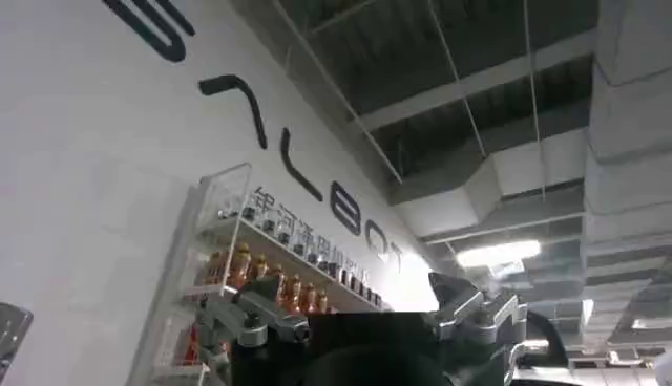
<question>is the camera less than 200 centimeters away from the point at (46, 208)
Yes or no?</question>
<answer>yes</answer>
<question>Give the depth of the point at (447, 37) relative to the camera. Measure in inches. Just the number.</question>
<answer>106.7</answer>
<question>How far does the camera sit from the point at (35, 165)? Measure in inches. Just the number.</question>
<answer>43.1</answer>
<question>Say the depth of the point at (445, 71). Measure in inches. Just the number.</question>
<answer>104.7</answer>
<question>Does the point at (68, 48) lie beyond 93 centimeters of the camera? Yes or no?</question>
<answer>yes</answer>
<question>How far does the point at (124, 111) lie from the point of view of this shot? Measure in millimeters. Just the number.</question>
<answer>1406</answer>
